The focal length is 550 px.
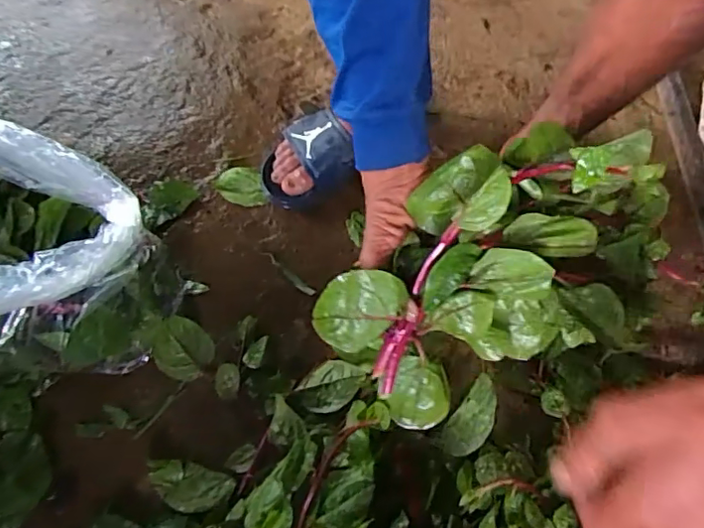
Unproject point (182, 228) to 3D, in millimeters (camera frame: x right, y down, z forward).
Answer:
(-226, -47, 740)

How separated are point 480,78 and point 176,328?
602mm

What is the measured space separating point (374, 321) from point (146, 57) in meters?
0.691

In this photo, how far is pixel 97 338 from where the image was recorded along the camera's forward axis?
584 millimetres

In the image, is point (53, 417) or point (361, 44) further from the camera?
point (53, 417)

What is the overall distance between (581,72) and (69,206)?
22.10 inches

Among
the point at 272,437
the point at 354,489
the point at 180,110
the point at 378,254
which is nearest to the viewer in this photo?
the point at 378,254

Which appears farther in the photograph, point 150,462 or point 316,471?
point 150,462

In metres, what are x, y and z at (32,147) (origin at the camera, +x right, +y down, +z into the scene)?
(-0.324, -0.118, 0.559)

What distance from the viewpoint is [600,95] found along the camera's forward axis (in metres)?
0.544

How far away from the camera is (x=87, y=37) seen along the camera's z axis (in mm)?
917

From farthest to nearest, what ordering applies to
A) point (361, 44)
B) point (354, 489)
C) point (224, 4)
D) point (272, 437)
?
1. point (224, 4)
2. point (272, 437)
3. point (354, 489)
4. point (361, 44)

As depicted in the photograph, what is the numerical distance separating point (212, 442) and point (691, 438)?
1.556 feet

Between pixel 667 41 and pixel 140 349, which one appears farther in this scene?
pixel 140 349

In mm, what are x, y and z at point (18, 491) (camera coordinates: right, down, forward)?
(-358, 244, 592)

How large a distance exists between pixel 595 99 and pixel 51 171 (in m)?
0.556

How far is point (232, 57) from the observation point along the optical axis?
2.910 feet

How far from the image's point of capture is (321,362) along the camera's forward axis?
65.1 cm

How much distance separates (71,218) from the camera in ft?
2.041

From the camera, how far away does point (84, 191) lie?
560mm

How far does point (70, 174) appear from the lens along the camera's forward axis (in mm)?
562

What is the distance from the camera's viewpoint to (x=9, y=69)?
35.37 inches

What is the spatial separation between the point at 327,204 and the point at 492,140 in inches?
10.69
